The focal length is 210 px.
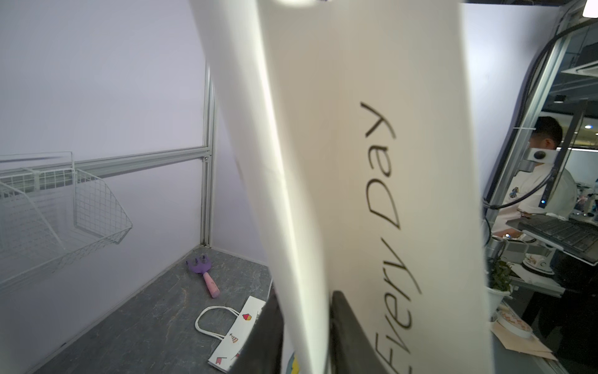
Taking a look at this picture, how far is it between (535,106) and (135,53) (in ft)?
3.504

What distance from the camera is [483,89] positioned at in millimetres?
618

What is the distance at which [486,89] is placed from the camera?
2.021 feet

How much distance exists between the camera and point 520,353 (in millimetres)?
652

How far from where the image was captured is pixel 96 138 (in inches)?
18.82

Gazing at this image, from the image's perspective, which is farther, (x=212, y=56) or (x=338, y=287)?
(x=338, y=287)

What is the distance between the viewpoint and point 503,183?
63.2 cm

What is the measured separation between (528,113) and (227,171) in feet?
3.221

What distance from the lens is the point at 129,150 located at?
555 millimetres

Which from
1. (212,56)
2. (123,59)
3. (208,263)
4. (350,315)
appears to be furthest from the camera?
(208,263)

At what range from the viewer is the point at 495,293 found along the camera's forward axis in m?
0.699

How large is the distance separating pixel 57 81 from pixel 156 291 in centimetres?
55.8

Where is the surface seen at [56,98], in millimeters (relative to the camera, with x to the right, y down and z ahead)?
(-471, -154, 402)

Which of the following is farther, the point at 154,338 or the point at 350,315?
the point at 154,338

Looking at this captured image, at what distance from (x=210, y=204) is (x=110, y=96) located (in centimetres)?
49.4

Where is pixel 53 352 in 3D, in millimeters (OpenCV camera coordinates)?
(-555, 351, 468)

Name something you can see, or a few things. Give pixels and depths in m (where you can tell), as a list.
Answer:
- bag (356,161)
- purple toy rake (203,272): 0.741 m

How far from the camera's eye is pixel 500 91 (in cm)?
60.9
